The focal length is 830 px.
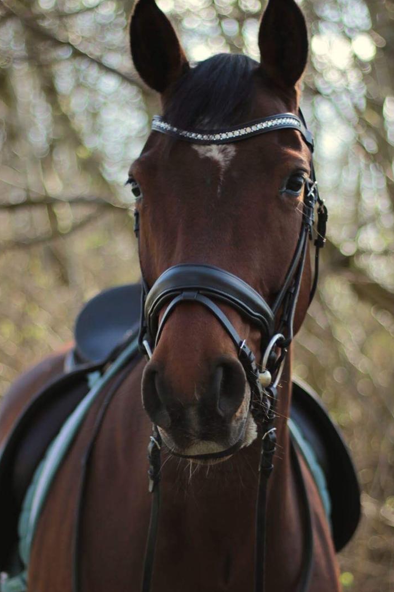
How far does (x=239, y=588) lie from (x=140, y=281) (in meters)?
0.84

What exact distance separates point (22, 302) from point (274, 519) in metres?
5.12

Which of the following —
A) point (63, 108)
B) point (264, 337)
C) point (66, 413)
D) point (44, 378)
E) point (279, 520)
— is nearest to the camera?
point (264, 337)

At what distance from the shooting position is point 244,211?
1814 mm

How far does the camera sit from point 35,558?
2570mm

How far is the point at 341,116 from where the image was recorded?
5.28m

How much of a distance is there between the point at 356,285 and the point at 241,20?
1.95 metres

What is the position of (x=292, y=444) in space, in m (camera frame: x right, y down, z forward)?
(0.29, 0.45, 2.50)

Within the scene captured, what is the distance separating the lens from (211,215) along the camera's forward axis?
5.88 ft

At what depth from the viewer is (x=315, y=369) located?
6.48 meters

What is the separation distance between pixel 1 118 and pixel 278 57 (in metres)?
8.11

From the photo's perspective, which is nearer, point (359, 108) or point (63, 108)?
point (359, 108)

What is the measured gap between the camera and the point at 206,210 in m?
1.80

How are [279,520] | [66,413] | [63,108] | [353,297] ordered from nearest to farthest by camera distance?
[279,520] < [66,413] < [353,297] < [63,108]

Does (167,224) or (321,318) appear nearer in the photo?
(167,224)

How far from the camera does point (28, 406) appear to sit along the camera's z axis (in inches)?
120

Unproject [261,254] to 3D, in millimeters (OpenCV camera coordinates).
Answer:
(142, -91, 1831)

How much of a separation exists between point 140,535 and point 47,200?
3.46 meters

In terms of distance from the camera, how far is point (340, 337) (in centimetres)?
630

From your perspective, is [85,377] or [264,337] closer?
[264,337]

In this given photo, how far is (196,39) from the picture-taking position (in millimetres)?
6236

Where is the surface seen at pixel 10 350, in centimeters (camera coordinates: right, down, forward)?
(-148, 43, 658)

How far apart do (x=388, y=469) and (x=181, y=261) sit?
4.32 metres
